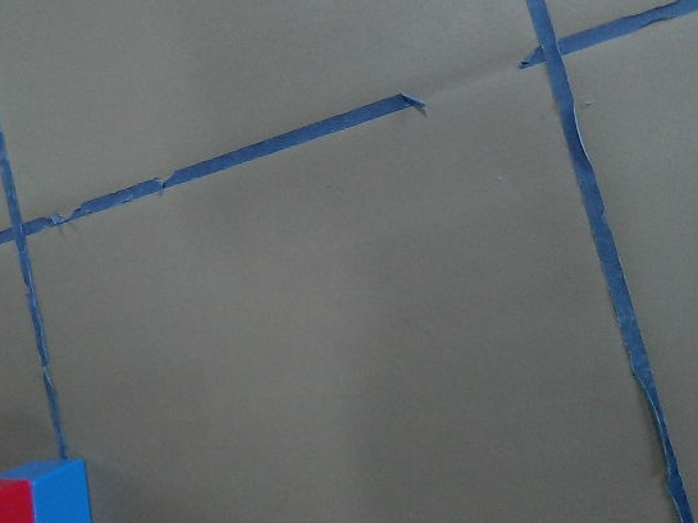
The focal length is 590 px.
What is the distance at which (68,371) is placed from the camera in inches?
17.15

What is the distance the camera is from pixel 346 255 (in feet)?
1.249

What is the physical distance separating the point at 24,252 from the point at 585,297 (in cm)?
39.7

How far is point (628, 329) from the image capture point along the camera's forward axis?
13.26 inches

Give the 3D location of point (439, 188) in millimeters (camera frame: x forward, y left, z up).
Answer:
(365, -56, 45)

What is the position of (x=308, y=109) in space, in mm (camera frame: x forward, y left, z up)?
(388, 27, 100)

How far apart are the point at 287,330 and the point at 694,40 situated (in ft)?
0.966

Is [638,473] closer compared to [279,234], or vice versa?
[638,473]

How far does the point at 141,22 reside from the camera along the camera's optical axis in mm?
421

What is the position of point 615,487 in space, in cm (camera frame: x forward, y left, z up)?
(33.8, -15.1, -12.8)

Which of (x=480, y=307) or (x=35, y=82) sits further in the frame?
(x=35, y=82)

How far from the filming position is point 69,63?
1.434 feet

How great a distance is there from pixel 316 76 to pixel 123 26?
156mm

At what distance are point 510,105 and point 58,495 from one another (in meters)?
0.392

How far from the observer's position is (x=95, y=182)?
1.412 ft

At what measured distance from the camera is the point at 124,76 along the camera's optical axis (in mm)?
425

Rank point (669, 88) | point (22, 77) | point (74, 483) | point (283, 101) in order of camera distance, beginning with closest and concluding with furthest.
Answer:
point (669, 88) < point (283, 101) < point (74, 483) < point (22, 77)

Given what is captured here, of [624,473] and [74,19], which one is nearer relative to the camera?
[624,473]

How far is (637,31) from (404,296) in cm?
20.4

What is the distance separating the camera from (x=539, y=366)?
1.146ft

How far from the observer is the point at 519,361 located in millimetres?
352

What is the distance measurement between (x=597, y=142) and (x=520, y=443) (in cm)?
18.1

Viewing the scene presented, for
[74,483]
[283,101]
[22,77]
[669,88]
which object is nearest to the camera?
[669,88]
